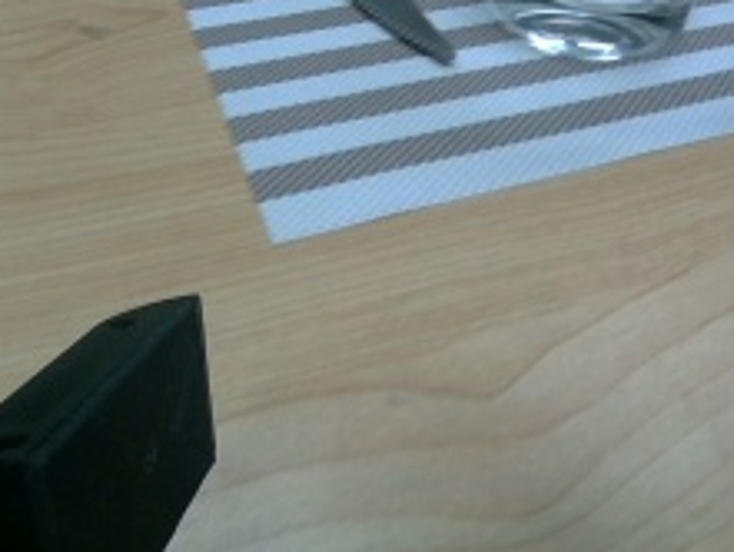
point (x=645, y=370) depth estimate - 14.2 centimeters.
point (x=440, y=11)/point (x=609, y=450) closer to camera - Point (x=609, y=450).
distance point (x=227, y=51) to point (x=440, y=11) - 6.7 centimeters.
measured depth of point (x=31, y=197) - 18.0 centimeters.
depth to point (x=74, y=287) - 16.1 centimeters.
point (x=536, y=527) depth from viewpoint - 12.2 centimeters.
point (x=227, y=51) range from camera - 21.8 centimeters.
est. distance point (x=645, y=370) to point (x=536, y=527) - 4.2 centimeters.
